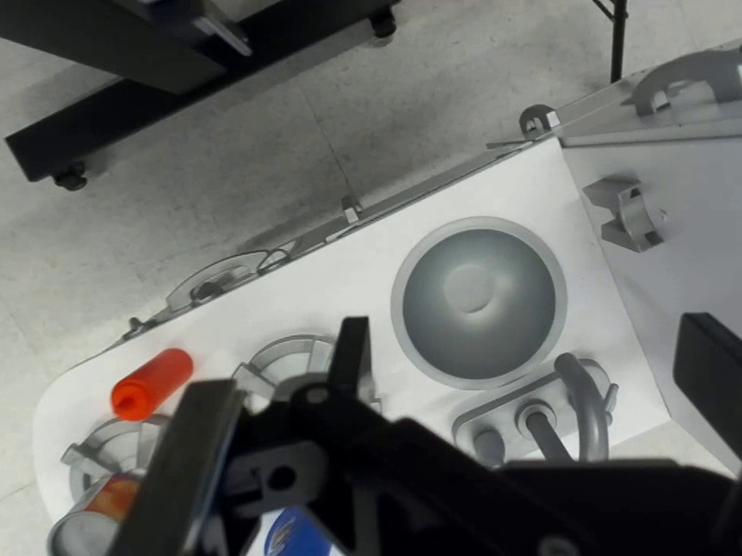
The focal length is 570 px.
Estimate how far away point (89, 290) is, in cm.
97.5
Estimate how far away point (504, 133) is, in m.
0.95
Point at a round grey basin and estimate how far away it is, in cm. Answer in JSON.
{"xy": [471, 347], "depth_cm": 55.5}
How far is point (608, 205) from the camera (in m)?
0.39
